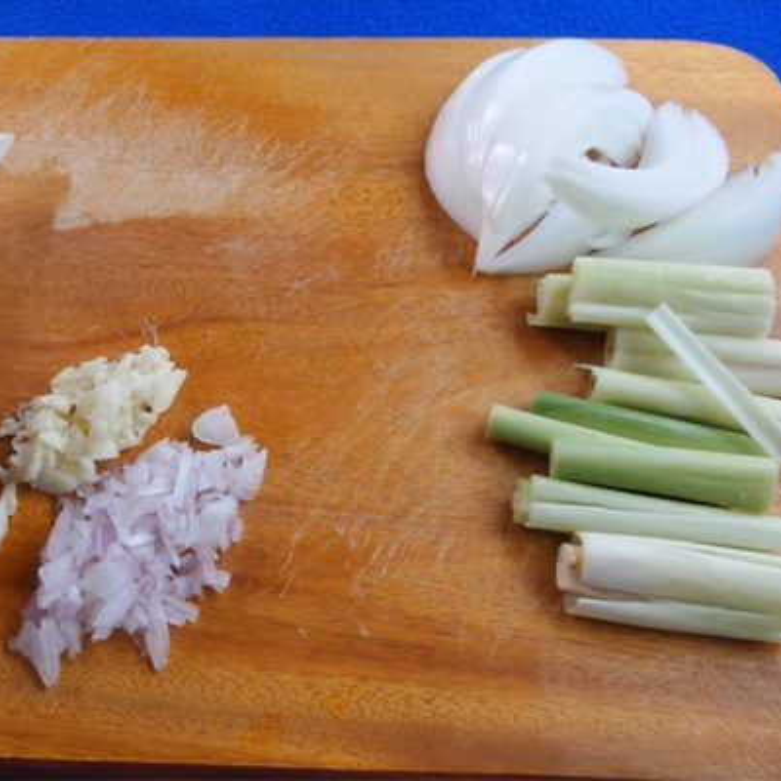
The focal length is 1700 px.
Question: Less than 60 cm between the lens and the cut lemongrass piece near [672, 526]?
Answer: yes

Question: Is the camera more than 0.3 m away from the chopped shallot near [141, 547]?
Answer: yes

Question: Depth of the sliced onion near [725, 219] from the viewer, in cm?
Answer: Close to 42.7 cm.

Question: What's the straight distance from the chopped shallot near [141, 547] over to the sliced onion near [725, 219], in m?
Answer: ~0.169 m

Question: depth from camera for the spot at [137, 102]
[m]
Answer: 0.479 m.

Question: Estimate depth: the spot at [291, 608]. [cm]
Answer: Maybe 39.2 cm.

